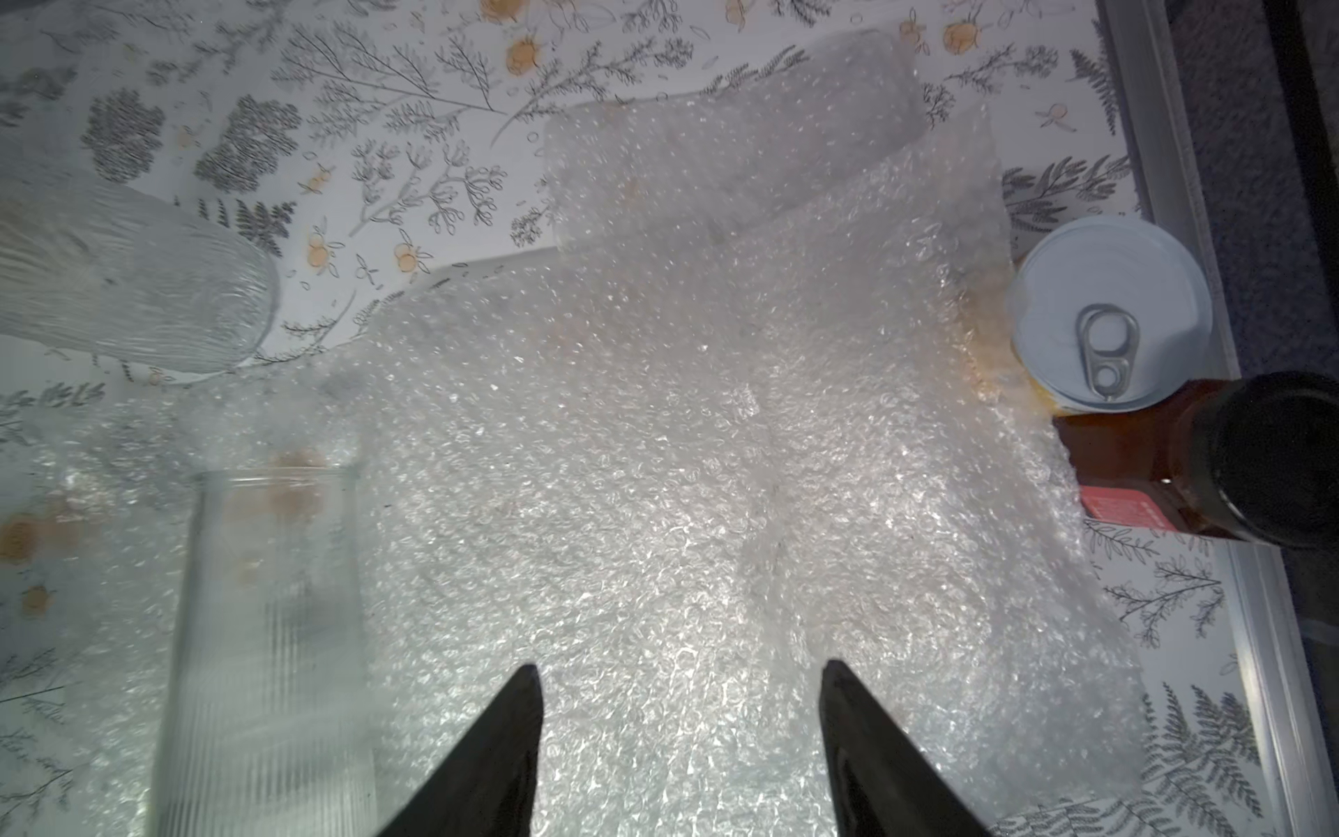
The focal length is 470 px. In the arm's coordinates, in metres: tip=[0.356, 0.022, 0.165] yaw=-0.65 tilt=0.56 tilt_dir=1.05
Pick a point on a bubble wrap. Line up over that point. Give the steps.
Bubble wrap: pixel (687, 436)
Where the gripper would land: (701, 558)
Gap right in the picture ≈ -0.007 m
Gap up in the picture ≈ 0.057 m
Picture right, in the arm's axes = (cos(yaw), sin(yaw)) = (cos(-0.65), sin(-0.65)) = (0.796, -0.605)
Picture up, in the arm's axes = (-sin(yaw), cos(yaw)) = (0.605, 0.796)
Move = gap right × picture right + gap up × picture up = -0.007 × (0.796, -0.605) + 0.057 × (0.605, 0.796) = (0.029, 0.050) m
Target = tip + move = (0.356, 0.022) + (0.029, 0.050) = (0.385, 0.072) m
Distance to move = √(0.029² + 0.050²) = 0.058 m
Lined up already (within 0.02 m)? 0.058 ≥ 0.02, so no
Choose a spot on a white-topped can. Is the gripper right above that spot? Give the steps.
White-topped can: pixel (1113, 311)
Where the gripper would land: (701, 558)
Gap right in the picture ≈ 0.166 m
Gap up in the picture ≈ 0.101 m
Picture right, in the arm's axes = (cos(yaw), sin(yaw)) = (cos(-0.65), sin(-0.65)) = (0.796, -0.605)
Picture up, in the arm's axes = (-sin(yaw), cos(yaw)) = (0.605, 0.796)
Move = gap right × picture right + gap up × picture up = 0.166 × (0.796, -0.605) + 0.101 × (0.605, 0.796) = (0.193, -0.020) m
Target = tip + move = (0.356, 0.022) + (0.193, -0.020) = (0.549, 0.002) m
Distance to move = √(0.193² + (-0.020)²) = 0.194 m
Lined up (within 0.02 m)? 0.194 ≥ 0.02, so no
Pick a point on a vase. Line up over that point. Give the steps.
Vase: pixel (268, 637)
Where the gripper would land: (701, 558)
Gap right in the picture ≈ -0.248 m
Gap up in the picture ≈ -0.050 m
Picture right, in the arm's axes = (cos(yaw), sin(yaw)) = (cos(-0.65), sin(-0.65)) = (0.796, -0.605)
Picture up, in the arm's axes = (-sin(yaw), cos(yaw)) = (0.605, 0.796)
Move = gap right × picture right + gap up × picture up = -0.248 × (0.796, -0.605) + (-0.050) × (0.605, 0.796) = (-0.228, 0.110) m
Target = tip + move = (0.356, 0.022) + (-0.228, 0.110) = (0.128, 0.132) m
Distance to move = √((-0.228)² + 0.110²) = 0.253 m
Lined up already (within 0.02 m)? 0.253 ≥ 0.02, so no
